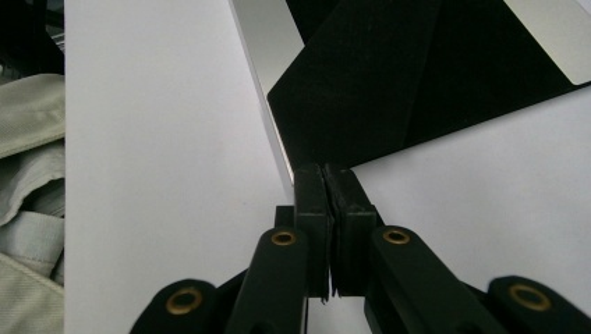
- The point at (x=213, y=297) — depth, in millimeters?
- 54 millimeters
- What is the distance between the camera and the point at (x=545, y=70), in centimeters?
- 14.0 centimeters
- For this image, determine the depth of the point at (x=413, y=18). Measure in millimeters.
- 160 millimeters
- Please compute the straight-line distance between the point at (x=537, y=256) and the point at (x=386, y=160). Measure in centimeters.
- 6.8 centimeters
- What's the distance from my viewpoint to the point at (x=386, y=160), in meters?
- 0.135 meters
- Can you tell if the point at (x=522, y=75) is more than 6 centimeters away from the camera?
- yep
